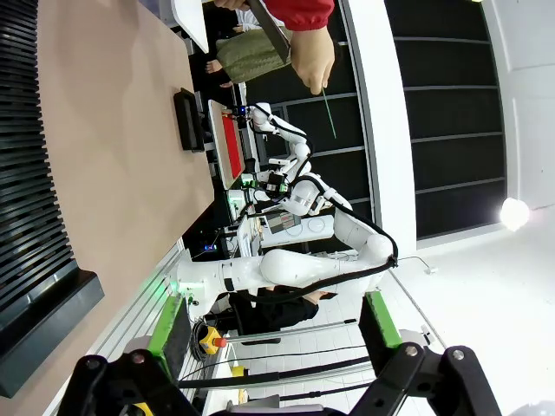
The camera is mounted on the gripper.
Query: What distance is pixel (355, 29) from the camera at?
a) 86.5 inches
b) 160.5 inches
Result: b
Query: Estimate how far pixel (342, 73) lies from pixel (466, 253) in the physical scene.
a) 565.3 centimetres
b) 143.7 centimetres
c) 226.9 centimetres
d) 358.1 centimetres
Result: d
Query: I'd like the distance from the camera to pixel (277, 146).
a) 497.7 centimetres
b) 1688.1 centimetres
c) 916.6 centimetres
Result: a
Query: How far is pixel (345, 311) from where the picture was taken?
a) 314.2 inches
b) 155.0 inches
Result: b
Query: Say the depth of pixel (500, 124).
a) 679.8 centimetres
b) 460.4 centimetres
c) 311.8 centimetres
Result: b
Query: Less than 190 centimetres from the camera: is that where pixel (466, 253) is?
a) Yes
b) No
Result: b
